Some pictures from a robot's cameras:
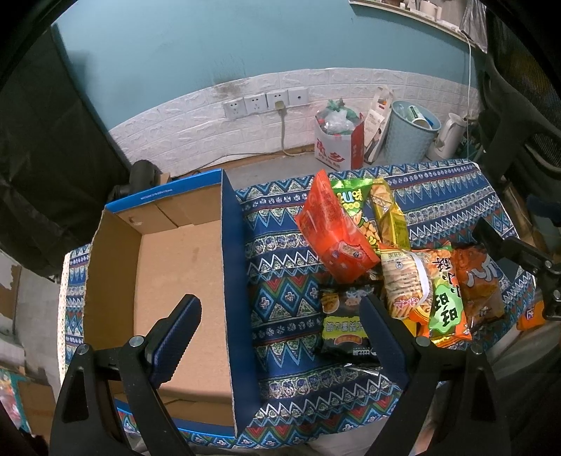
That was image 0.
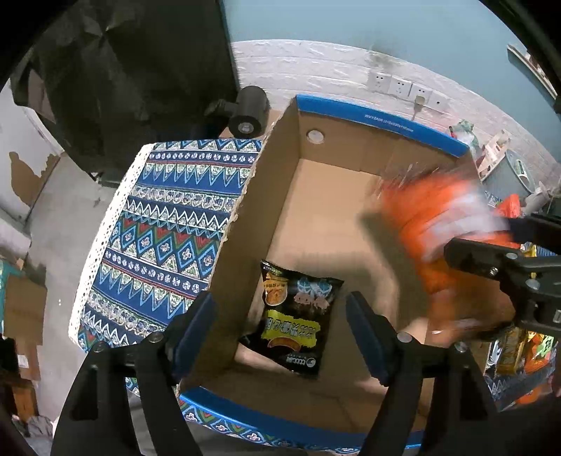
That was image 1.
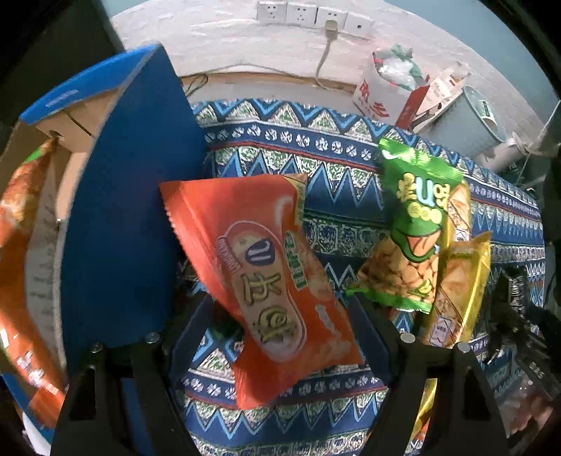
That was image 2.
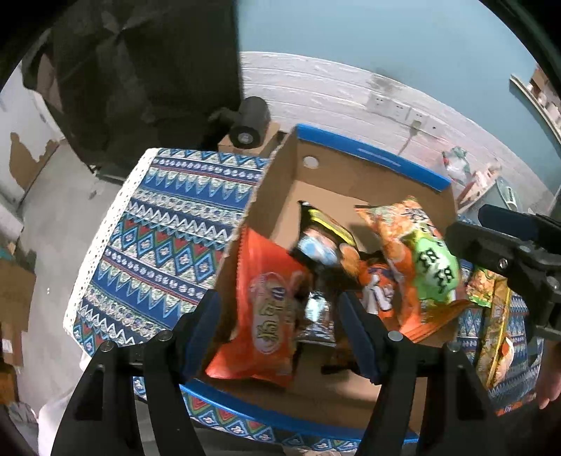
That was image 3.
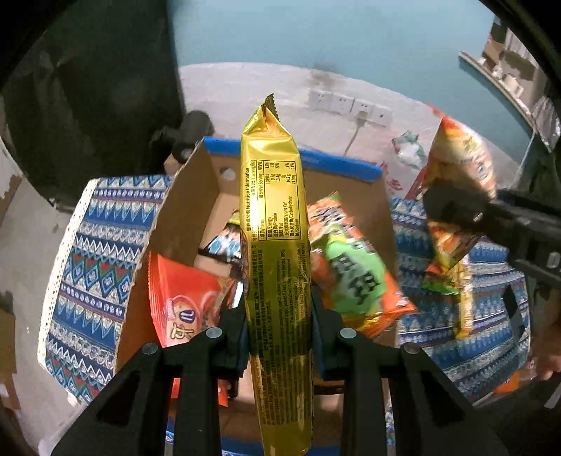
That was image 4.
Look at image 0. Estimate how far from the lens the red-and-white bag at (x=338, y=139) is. 27.0 inches
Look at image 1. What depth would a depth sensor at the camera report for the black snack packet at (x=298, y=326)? 7.6 inches
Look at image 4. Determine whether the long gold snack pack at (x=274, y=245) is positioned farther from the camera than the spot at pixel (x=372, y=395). yes
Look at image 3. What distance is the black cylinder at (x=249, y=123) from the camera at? 26.8 inches
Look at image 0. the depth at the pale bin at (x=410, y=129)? 26.3 inches
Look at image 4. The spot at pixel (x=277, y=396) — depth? 3.2 inches
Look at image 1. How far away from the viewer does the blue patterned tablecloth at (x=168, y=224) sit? 11.5 inches
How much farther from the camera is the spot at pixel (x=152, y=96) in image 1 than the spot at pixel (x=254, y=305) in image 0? 2.9 inches
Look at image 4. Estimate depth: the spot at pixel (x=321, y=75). 23.5 inches
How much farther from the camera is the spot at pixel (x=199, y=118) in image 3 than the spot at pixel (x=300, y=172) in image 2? 16.3 inches
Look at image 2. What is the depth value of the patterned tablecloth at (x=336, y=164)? 6.9 inches
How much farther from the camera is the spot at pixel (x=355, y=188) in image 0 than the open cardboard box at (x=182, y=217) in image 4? 3.1 inches
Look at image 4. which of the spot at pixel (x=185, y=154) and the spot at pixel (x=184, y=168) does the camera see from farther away the spot at pixel (x=185, y=154)
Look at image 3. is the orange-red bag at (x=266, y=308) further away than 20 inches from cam no
